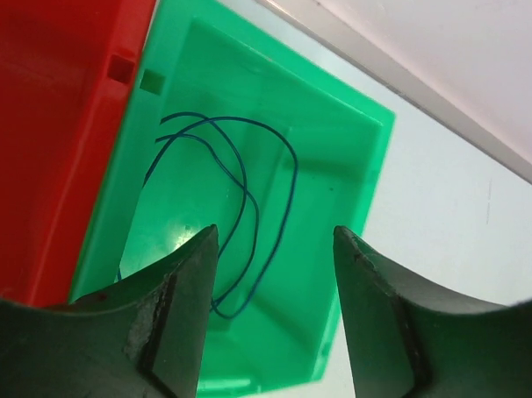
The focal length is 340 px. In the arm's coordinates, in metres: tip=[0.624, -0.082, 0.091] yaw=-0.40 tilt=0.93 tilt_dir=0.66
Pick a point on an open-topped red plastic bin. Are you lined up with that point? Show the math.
Open-topped red plastic bin: pixel (69, 34)
Where the gripper would land if lowered straight down: (212, 209)
Gap right in the image ≈ -0.070 m
Gap up in the image ≈ 0.086 m
Image right, in the arm's axes = (cos(yaw), sin(yaw)) = (cos(-0.40), sin(-0.40)) = (0.921, -0.389)
Image up, in the arm's axes = (-sin(yaw), cos(yaw)) = (0.389, 0.921)
Move = gap right × image right + gap up × image up = -0.070 × (0.921, -0.389) + 0.086 × (0.389, 0.921) = (-0.031, 0.106) m
Goal = tip + move = (0.624, -0.082) + (-0.031, 0.106) = (0.593, 0.024) m
Distance to move = √((-0.031)² + 0.106²) = 0.110 m
Lined up (within 0.02 m)? 0.110 ≥ 0.02, so no
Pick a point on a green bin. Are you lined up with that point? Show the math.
Green bin: pixel (210, 64)
Where the gripper would land if lowered straight down: (212, 209)
Gap right in the image ≈ -0.019 m
Gap up in the image ≈ 0.072 m
Image right, in the arm's axes = (cos(yaw), sin(yaw)) = (cos(-0.40), sin(-0.40)) = (0.921, -0.389)
Image up, in the arm's axes = (-sin(yaw), cos(yaw)) = (0.389, 0.921)
Move = gap right × image right + gap up × image up = -0.019 × (0.921, -0.389) + 0.072 × (0.389, 0.921) = (0.011, 0.074) m
Goal = tip + move = (0.624, -0.082) + (0.011, 0.074) = (0.635, -0.008) m
Distance to move = √(0.011² + 0.074²) = 0.075 m
Lined up (within 0.02 m)? 0.075 ≥ 0.02, so no
